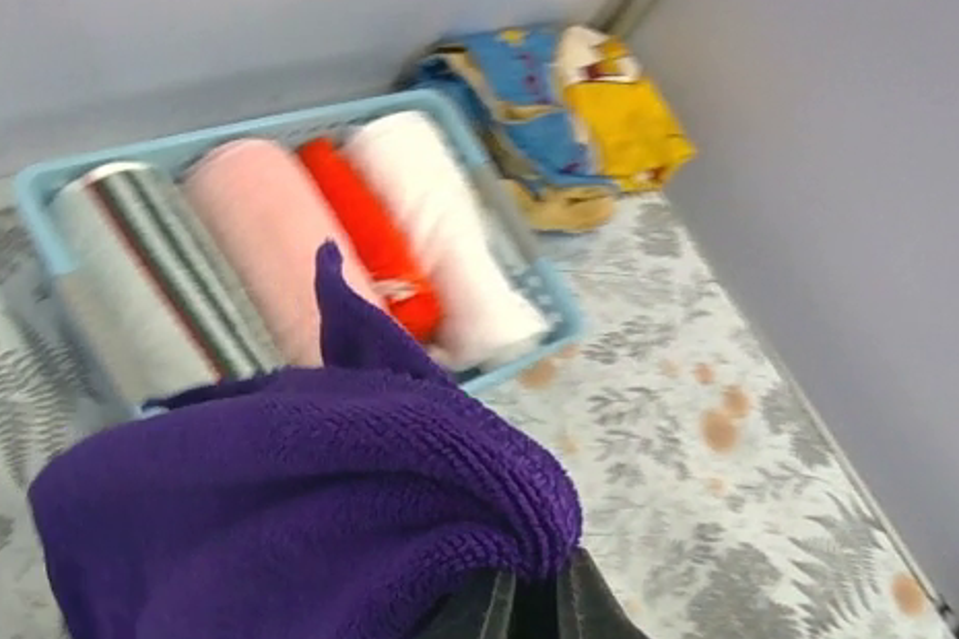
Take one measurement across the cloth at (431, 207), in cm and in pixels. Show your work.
Physical span ≈ 18.1 cm
Opposite edges: (387, 116), (506, 361)
Apparent span = sqrt((506 - 387)^2 + (361 - 116)^2) = 272 px
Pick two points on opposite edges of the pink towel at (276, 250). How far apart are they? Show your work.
Physical span ≈ 6.6 cm
Opposite edges: (240, 273), (333, 216)
Apparent span = sqrt((333 - 240)^2 + (273 - 216)^2) = 109 px
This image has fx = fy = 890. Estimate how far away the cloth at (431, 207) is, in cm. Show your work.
Distance from the camera = focal length * physical span / apparent span = 890 * 18.1 / 272 = 59.2 cm
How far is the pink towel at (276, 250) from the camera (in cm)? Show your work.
Distance from the camera = focal length * physical span / apparent span = 890 * 6.6 / 109 = 53.9 cm
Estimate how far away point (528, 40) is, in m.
0.762
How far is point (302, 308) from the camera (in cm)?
51.7
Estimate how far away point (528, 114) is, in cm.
69.0
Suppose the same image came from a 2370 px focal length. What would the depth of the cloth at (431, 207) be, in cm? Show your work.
Distance from the camera = focal length * physical span / apparent span = 2370 * 18.1 / 272 = 157.7 cm
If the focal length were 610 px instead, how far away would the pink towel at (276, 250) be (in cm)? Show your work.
Distance from the camera = focal length * physical span / apparent span = 610 * 6.6 / 109 = 36.9 cm
